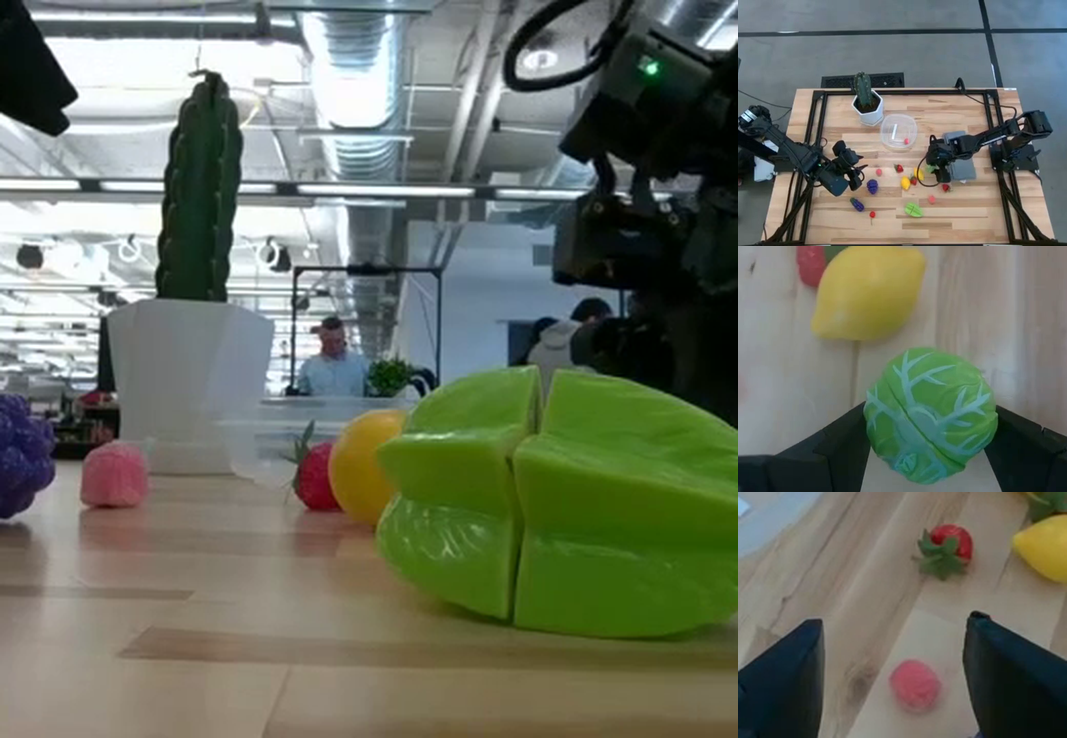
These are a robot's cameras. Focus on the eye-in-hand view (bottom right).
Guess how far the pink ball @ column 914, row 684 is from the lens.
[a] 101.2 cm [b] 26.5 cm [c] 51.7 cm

[b] 26.5 cm

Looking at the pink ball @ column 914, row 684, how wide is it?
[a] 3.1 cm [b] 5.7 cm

[a] 3.1 cm

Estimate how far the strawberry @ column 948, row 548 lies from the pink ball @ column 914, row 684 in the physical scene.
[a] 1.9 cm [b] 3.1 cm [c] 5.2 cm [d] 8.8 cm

[d] 8.8 cm

